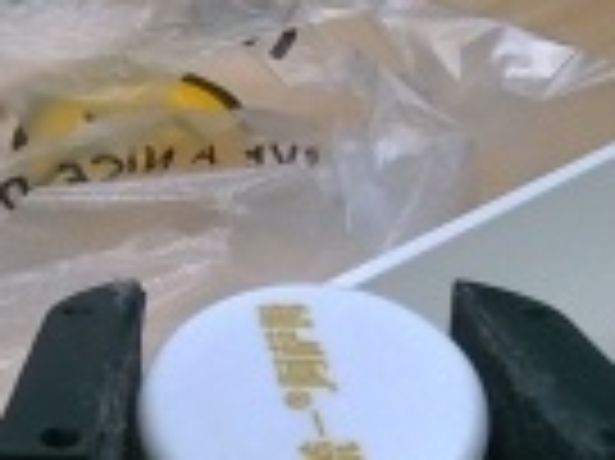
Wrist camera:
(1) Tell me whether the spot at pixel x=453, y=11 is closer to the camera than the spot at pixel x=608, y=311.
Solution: Nope
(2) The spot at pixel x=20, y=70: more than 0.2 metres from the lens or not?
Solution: Yep
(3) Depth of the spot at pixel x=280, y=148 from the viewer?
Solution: 0.398 metres
